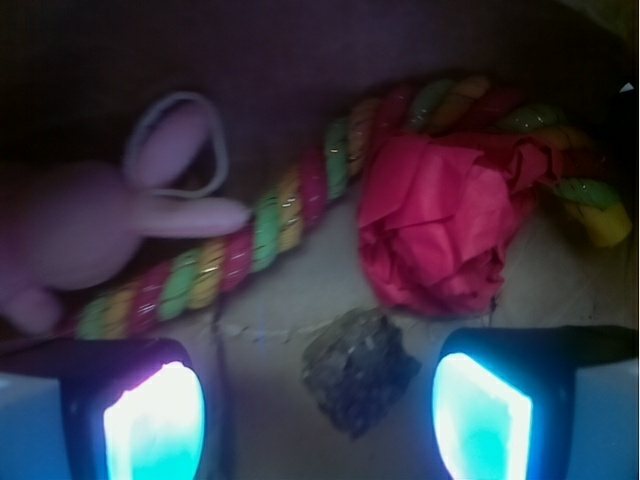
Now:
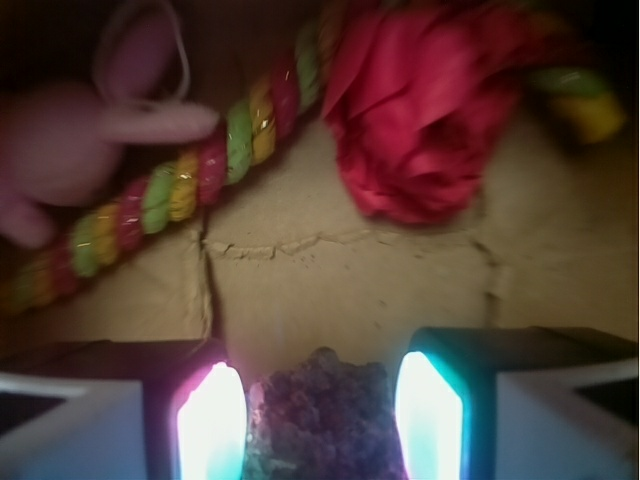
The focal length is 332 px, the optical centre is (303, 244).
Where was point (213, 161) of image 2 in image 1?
[239, 253]
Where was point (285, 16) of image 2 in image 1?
[314, 109]
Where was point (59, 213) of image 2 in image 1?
[69, 295]
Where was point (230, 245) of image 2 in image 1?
[245, 328]
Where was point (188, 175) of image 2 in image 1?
[214, 267]
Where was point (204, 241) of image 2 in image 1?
[218, 323]
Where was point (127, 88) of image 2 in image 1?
[155, 177]
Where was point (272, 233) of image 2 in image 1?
[288, 317]
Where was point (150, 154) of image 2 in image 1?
[172, 239]
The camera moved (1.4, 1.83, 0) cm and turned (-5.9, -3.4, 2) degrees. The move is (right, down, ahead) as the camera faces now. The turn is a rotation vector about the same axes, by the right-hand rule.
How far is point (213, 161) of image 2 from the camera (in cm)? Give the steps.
In image 1: (239, 253)
Lens distortion: small
With the camera's turn undone = (239, 253) rotated by (5.9, 3.4, -2) degrees = (259, 221)
Shift in y = 221 − 161 = 60 px
Pixels from centre = 221 − 244 = -23 px
Depth = (focal length × move down − pixels from centre × move ahead) ÷ shift = (332 × 1.83 − (-23) × 0) ÷ 60 = (607.56 − 0) ÷ 60 = 607.56 ÷ 60 = 10.1 cm
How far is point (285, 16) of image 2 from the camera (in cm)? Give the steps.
In image 1: (314, 109)
Lens distortion: too large to triangulate
Depth ≈ 10.5 cm
